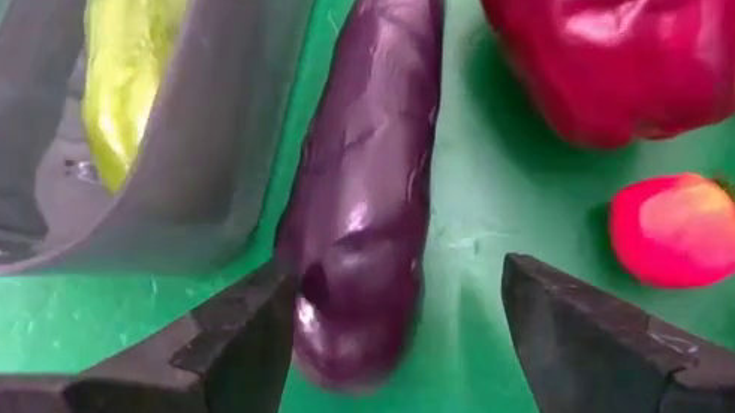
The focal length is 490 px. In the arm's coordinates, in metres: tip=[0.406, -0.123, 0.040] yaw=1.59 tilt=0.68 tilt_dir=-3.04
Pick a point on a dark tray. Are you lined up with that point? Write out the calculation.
Dark tray: at (198, 139)
Where the gripper would land if lowered straight down: (402, 276)
Gap right in the picture ≈ -0.043 m
Gap up in the picture ≈ 0.025 m
Picture right, in the arm's axes = (cos(yaw), sin(yaw)) = (cos(1.59), sin(1.59)) = (-0.019, 1.000)
Picture up, in the arm's axes = (-sin(yaw), cos(yaw)) = (-1.000, -0.019)
Move = gap right × picture right + gap up × picture up = -0.043 × (-0.019, 1.000) + 0.025 × (-1.000, -0.019) = (-0.024, -0.043) m
Target = tip + move = (0.406, -0.123) + (-0.024, -0.043) = (0.382, -0.166) m
Length of the move = √((-0.024)² + (-0.043)²) = 0.049 m
Lined up (within 0.02 m)? 0.049 ≥ 0.02, so no
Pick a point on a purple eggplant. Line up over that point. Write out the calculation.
Purple eggplant: at (368, 184)
Where the gripper would land if lowered straight down: (402, 276)
Gap right in the picture ≈ -0.008 m
Gap up in the picture ≈ 0.021 m
Picture right, in the arm's axes = (cos(yaw), sin(yaw)) = (cos(1.59), sin(1.59)) = (-0.019, 1.000)
Picture up, in the arm's axes = (-sin(yaw), cos(yaw)) = (-1.000, -0.019)
Move = gap right × picture right + gap up × picture up = -0.008 × (-0.019, 1.000) + 0.021 × (-1.000, -0.019) = (-0.021, -0.008) m
Target = tip + move = (0.406, -0.123) + (-0.021, -0.008) = (0.385, -0.131) m
Length of the move = √((-0.021)² + (-0.008)²) = 0.022 m
Lined up already (within 0.02 m)? 0.022 ≥ 0.02, so no
